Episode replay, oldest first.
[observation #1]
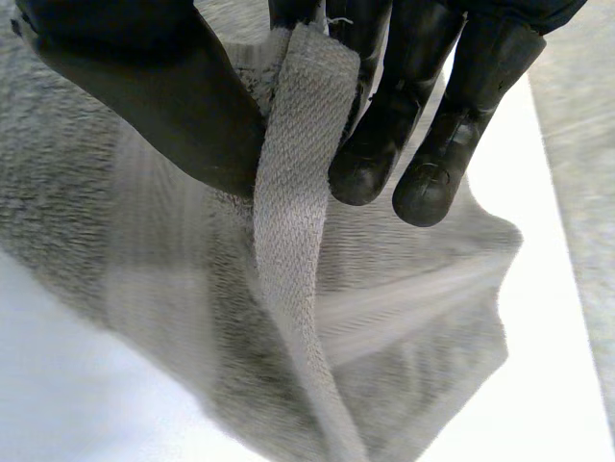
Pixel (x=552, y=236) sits 50.9 cm from the camera.
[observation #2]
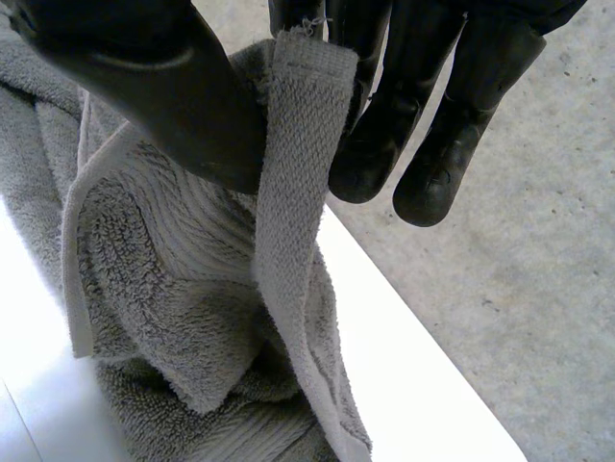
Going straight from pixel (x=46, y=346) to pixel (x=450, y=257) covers 54.7 cm.
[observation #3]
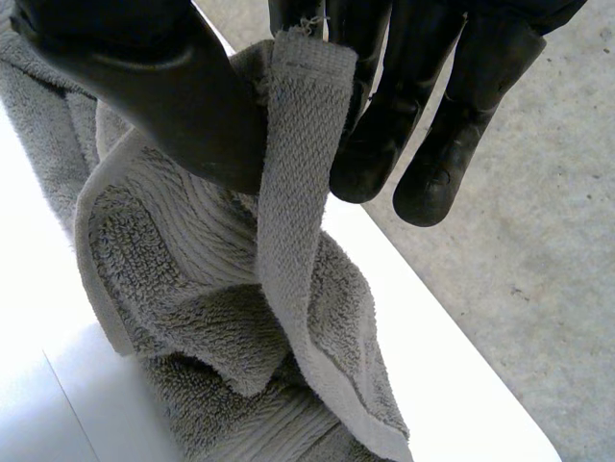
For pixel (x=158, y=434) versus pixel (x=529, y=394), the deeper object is pixel (x=529, y=394).
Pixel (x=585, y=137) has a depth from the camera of 50.4 cm.
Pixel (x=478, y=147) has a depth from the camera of 57.2 cm.
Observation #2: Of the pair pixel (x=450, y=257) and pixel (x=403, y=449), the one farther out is pixel (x=450, y=257).
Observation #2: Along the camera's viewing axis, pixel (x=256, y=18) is 72.7 cm out.
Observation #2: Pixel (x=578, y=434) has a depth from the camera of 54.8 cm.
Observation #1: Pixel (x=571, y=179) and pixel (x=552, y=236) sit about 10.2 cm from each other.
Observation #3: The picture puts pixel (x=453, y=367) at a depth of 51.0 cm.
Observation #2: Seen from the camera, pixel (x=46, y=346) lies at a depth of 21.9 cm.
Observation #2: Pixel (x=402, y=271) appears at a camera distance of 64.6 cm.
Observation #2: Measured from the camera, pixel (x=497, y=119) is 55.3 cm away.
